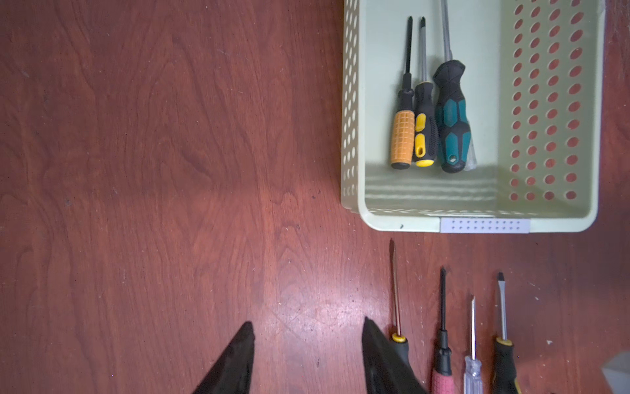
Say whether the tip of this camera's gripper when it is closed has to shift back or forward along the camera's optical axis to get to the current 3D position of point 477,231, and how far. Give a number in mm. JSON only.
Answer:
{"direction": "forward", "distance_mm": 78}

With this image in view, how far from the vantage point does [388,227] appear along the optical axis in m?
0.165

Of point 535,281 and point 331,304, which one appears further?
point 535,281

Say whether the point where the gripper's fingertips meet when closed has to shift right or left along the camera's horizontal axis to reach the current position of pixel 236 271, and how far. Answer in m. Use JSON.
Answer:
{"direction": "left", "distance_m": 0.077}

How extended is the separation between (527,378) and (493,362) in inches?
2.08

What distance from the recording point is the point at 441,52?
0.258m

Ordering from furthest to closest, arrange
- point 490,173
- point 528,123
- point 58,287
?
point 490,173, point 528,123, point 58,287

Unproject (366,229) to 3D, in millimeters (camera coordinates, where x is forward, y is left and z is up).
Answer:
(249, -63, -29)

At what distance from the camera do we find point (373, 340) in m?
0.079

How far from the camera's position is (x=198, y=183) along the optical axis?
22.7 cm

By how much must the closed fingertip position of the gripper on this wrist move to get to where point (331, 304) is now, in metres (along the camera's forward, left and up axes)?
(0.149, -0.024, -0.054)

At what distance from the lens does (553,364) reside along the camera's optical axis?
0.907ft

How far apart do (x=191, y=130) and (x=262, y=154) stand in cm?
7.5

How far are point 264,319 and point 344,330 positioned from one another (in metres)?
0.089

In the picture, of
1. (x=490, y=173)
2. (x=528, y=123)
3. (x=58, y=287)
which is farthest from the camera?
(x=490, y=173)

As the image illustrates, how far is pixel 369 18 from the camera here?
9.73 inches

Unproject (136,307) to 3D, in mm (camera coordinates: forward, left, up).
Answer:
(219, 174, -98)

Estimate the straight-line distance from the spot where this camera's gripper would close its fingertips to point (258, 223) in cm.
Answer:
15.3

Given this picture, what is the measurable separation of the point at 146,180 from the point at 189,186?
0.040 metres

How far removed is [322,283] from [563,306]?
0.312 meters

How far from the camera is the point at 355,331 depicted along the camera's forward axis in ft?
0.809

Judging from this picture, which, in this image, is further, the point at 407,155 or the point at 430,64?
the point at 430,64

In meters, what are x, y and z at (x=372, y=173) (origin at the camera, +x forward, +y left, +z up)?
(0.248, -0.069, 0.030)

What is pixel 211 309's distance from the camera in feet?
0.748

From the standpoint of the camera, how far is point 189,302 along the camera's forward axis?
0.740 ft

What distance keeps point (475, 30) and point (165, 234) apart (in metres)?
0.410
